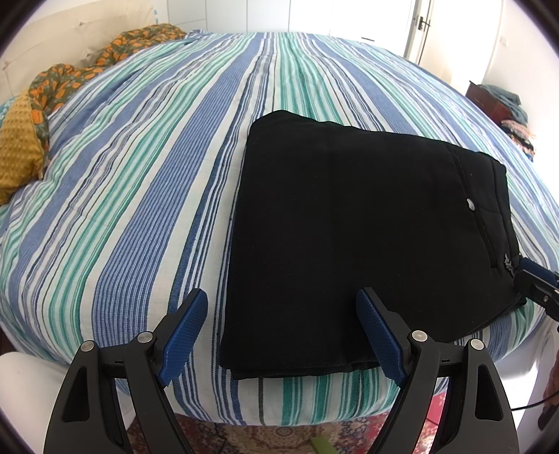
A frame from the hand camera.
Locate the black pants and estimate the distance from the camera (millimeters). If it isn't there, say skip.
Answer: (358, 231), 131 mm
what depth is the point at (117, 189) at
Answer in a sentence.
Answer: The point at (117, 189) appears at a camera distance of 192 mm.
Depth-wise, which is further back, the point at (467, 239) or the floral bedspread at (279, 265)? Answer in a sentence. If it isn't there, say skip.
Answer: skip
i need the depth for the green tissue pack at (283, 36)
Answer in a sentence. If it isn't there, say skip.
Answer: skip
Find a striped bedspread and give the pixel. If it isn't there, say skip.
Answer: (145, 195)
